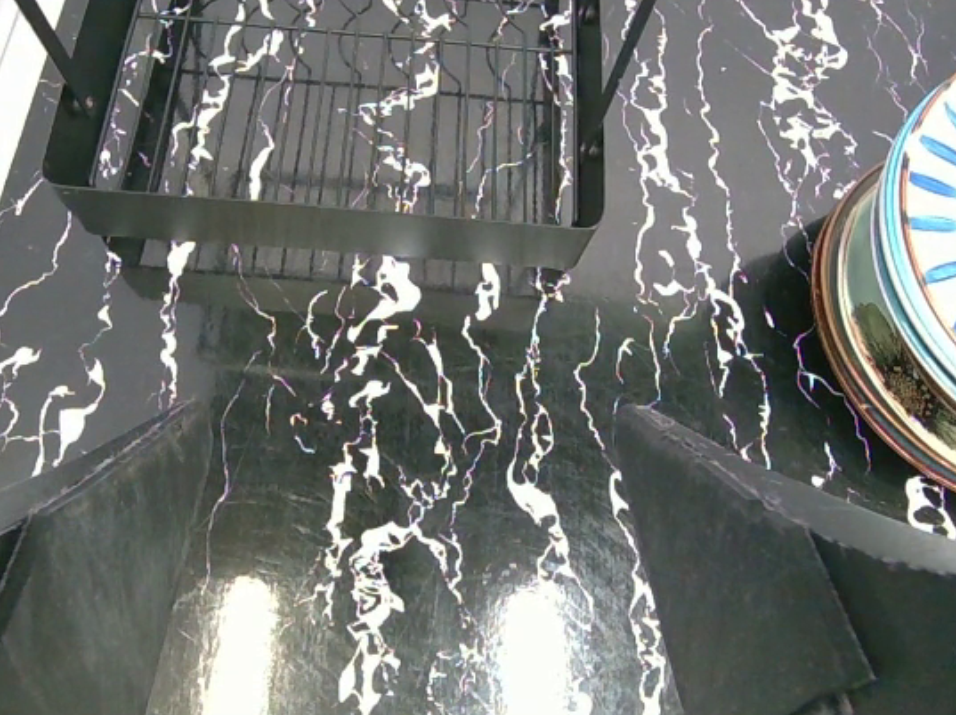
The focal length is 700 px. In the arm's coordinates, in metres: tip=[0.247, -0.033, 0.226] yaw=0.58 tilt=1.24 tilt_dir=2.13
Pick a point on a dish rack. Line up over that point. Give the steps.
Dish rack: at (310, 84)
Where the gripper would land: (393, 531)
Error right in the picture ~ -0.062 m
Error up in the picture ~ 0.277 m
Picture right, in the arm's axes = (cos(yaw), sin(yaw)) = (cos(0.58), sin(0.58)) = (0.836, 0.548)
Picture up, in the arm's axes = (-sin(yaw), cos(yaw)) = (-0.548, 0.836)
Move = error right * picture right + error up * picture up = -0.062 * (0.836, 0.548) + 0.277 * (-0.548, 0.836) = (-0.204, 0.198) m
Goal = tip + move = (0.247, -0.033) + (-0.204, 0.198) = (0.043, 0.165) m
Distance to move = sqrt((-0.204)**2 + 0.198**2) = 0.284 m
Already lined up (within 0.02 m)? 0.284 >= 0.02, so no
